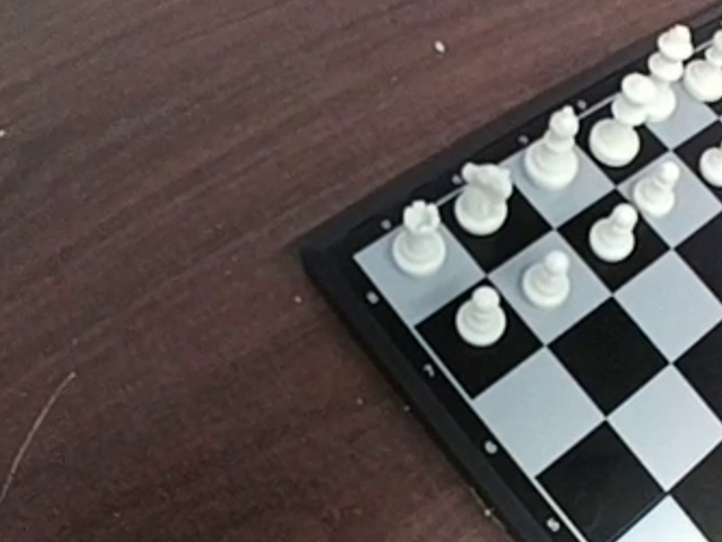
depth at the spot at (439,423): 22.8 centimetres
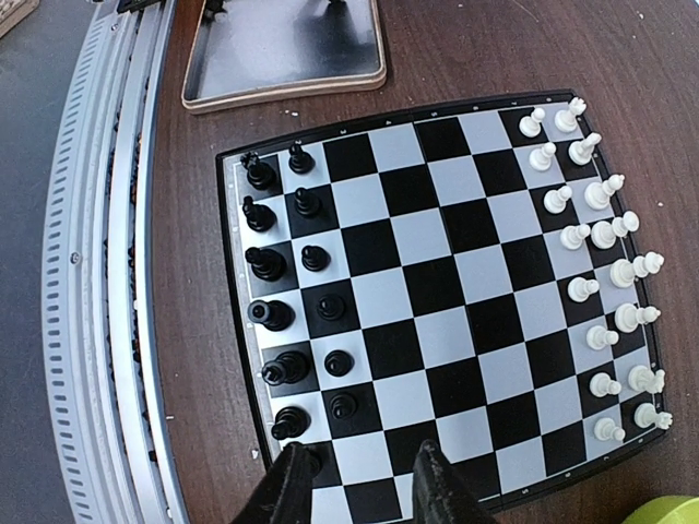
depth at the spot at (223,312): 24.2 centimetres
